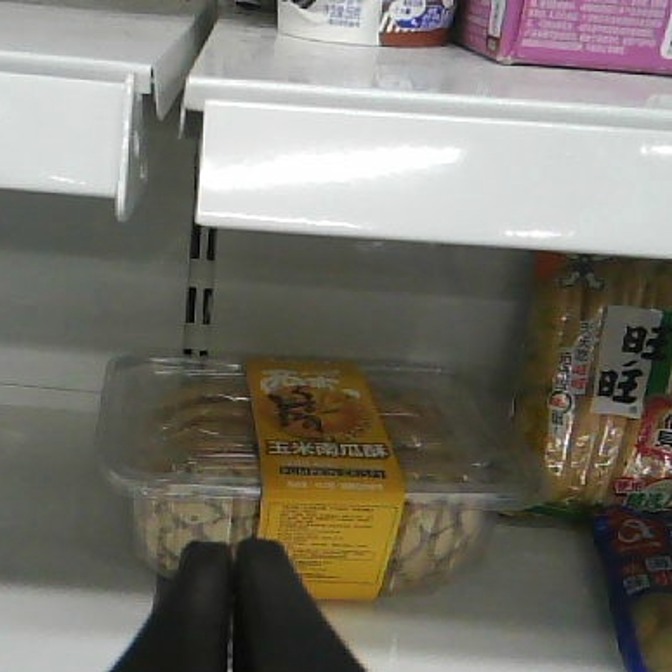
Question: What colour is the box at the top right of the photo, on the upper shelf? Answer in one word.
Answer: Pink

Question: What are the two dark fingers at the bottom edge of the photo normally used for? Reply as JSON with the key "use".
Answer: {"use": "gripping and picking up objects"}

Question: Forward distance along the tool axis, fingertips to the yellow label at (309, 478)?
Answer: 289 millimetres

Question: how far sideways is the yellow label at (309, 478) from the tool tip
Answer: right by 41 millimetres

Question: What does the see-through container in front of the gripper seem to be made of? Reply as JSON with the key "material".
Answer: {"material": "clear plastic"}

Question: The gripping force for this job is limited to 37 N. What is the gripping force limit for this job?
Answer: 37 N

